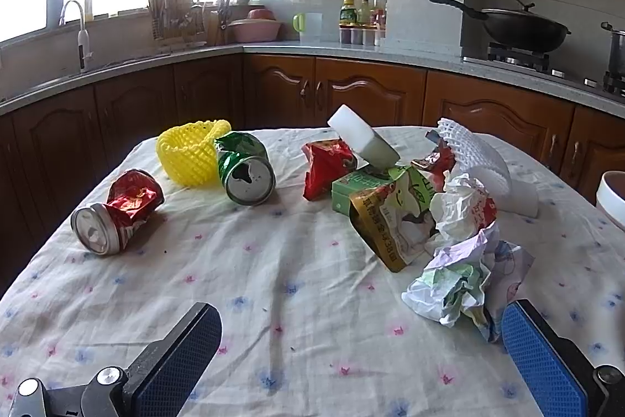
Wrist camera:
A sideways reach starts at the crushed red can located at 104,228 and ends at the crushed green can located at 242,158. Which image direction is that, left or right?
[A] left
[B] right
[B]
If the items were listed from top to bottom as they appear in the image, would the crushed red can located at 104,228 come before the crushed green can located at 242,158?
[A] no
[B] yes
[A]
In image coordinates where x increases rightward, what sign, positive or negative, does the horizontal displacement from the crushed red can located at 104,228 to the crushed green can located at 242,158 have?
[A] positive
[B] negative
[A]
